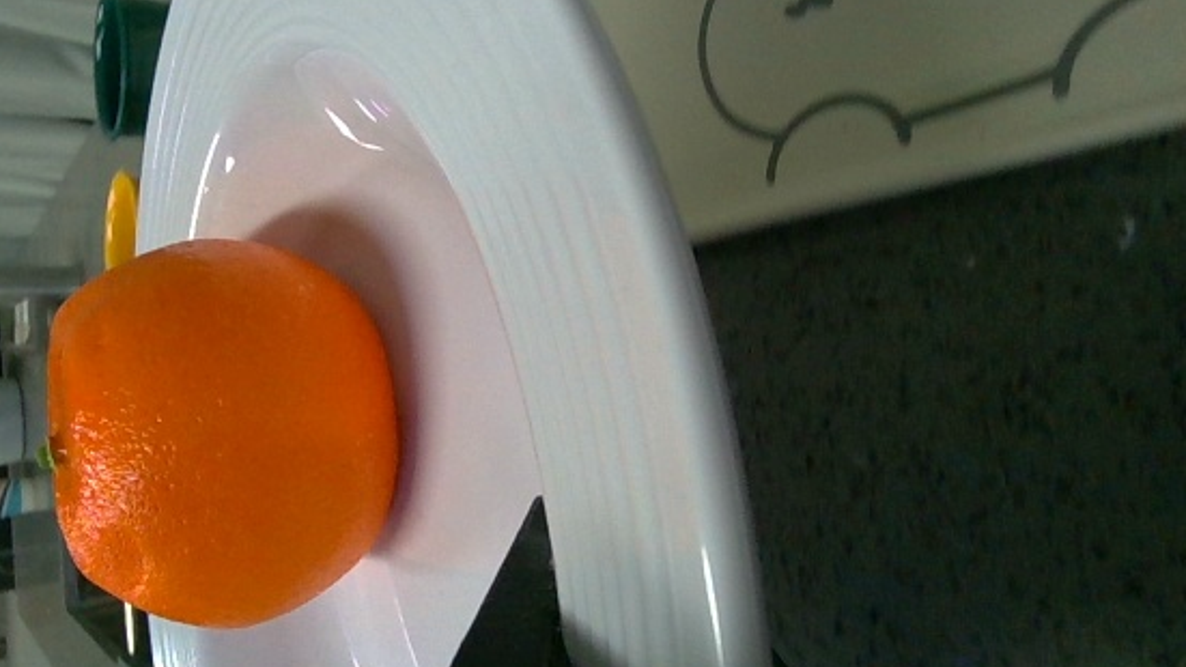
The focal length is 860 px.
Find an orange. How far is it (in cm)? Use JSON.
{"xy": [222, 405], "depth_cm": 13.8}
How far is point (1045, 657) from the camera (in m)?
0.139
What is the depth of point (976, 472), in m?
0.148
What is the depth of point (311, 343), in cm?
14.8
